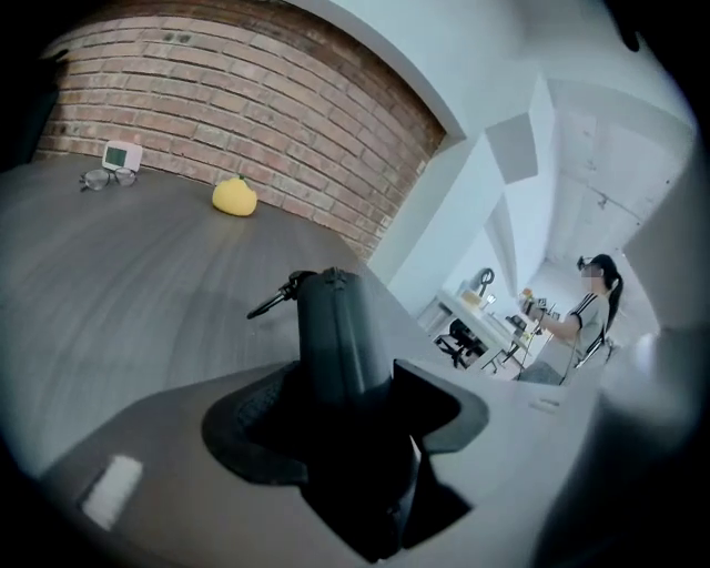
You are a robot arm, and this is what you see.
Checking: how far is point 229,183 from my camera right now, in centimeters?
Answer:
28 cm, roughly.
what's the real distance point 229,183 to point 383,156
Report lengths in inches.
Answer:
I'd say 22 in.
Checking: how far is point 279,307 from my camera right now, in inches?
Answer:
That's 7 in.
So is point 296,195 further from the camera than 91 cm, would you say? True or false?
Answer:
false
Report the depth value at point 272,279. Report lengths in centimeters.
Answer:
Around 21 cm.
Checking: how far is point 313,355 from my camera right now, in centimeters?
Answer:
I'd say 9 cm.
